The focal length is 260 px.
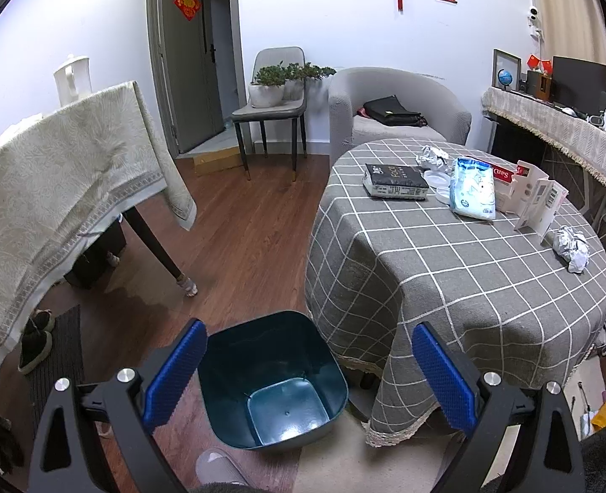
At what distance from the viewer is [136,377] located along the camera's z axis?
63 mm

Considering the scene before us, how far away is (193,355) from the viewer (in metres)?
0.093

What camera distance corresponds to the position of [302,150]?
183.2cm

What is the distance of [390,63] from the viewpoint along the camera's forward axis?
1315 mm

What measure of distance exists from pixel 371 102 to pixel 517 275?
1496 mm

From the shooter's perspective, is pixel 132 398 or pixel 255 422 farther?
pixel 255 422

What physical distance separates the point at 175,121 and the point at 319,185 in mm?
1640

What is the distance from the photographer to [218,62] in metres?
2.299

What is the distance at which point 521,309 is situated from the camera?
0.153m

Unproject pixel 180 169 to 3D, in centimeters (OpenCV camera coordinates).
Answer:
(-100.1, -62.9, 187.9)

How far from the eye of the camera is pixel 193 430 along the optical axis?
50.2cm

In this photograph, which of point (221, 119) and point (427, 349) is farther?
point (221, 119)

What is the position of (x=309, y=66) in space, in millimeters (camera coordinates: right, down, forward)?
(34, -1091, 1295)

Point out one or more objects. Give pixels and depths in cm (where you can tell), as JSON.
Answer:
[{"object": "round table", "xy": [457, 273], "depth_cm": 19.3}, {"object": "dark teal trash bin", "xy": [276, 379], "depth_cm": 60.4}, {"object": "beige cloth", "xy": [57, 189]}]

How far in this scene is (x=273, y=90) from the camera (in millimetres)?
1296

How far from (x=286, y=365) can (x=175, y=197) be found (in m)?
0.515

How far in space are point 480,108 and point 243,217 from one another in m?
1.755

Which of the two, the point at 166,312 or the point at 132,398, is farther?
the point at 166,312
